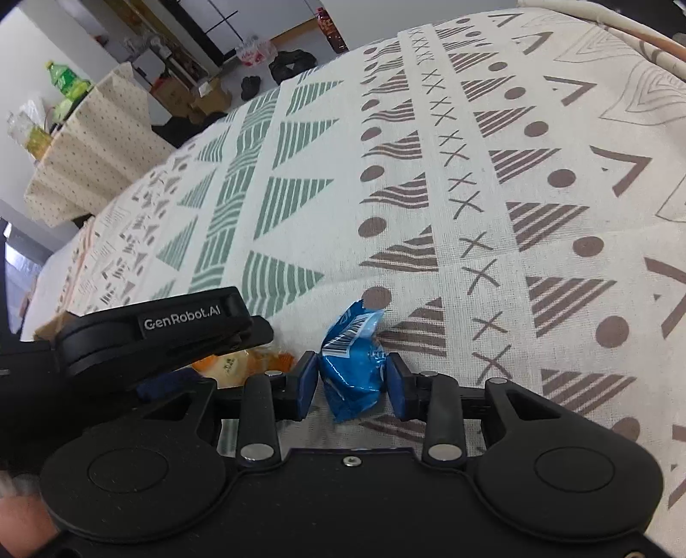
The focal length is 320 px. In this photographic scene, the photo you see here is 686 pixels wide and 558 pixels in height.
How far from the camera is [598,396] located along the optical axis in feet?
0.328

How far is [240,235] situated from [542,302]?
230 mm

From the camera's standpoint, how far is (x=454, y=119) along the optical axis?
20.5cm

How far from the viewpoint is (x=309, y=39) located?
170.3 centimetres

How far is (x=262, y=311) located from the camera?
211 millimetres

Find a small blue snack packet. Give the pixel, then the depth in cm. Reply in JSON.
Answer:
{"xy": [354, 369], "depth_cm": 12.6}

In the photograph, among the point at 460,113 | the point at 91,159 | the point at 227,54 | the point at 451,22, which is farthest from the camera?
the point at 227,54

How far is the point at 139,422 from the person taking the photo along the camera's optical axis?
2.23 inches

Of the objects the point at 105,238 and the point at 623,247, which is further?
the point at 105,238

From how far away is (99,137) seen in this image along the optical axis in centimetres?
60.1

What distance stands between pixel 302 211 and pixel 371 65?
0.669 feet

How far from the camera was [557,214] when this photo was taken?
142mm

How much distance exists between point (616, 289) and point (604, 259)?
17 millimetres

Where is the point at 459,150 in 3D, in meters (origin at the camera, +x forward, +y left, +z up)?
(0.191, -0.071, 0.087)

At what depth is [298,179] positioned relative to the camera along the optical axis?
25.7cm

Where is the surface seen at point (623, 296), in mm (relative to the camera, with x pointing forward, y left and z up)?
(109, -127, -7)

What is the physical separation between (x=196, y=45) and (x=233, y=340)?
11.243 ft

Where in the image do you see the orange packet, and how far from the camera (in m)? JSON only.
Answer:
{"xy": [240, 363], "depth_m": 0.169}

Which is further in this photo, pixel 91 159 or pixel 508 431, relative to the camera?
pixel 91 159
